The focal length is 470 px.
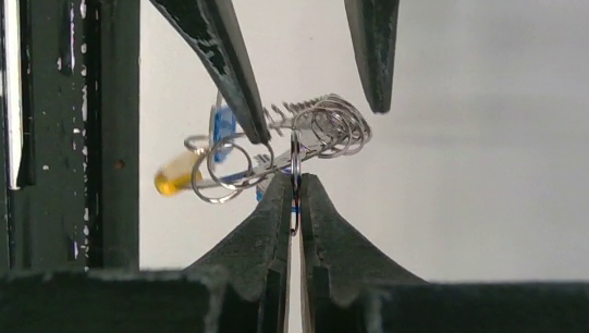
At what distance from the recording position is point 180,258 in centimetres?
40.4

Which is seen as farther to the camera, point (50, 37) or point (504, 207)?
point (504, 207)

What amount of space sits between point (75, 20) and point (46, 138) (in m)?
0.096

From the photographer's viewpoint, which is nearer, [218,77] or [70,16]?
[218,77]

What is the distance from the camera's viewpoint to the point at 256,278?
0.073 m

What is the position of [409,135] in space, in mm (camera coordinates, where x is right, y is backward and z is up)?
(99, -401, 27)

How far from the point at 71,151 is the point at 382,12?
1.084 ft

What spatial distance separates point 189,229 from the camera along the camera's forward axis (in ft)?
1.309

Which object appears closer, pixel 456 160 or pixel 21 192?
pixel 21 192

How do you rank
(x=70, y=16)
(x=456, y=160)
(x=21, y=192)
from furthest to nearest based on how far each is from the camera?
(x=456, y=160) > (x=21, y=192) > (x=70, y=16)

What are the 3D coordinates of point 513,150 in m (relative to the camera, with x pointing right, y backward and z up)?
(0.196, -0.414, 0.014)

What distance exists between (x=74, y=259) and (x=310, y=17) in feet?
0.906

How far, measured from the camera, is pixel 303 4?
0.368m

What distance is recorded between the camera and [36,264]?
0.389m

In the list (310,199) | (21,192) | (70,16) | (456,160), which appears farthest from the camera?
(456,160)

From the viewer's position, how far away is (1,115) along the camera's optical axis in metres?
0.360

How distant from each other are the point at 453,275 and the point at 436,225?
0.052m

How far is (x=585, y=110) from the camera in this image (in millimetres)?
414

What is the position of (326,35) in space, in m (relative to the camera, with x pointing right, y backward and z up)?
(0.026, -0.375, 0.107)

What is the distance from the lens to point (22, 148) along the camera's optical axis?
1.207 feet

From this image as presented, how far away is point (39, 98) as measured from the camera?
362 mm

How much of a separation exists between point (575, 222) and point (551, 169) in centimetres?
5.9

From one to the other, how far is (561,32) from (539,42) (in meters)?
0.022
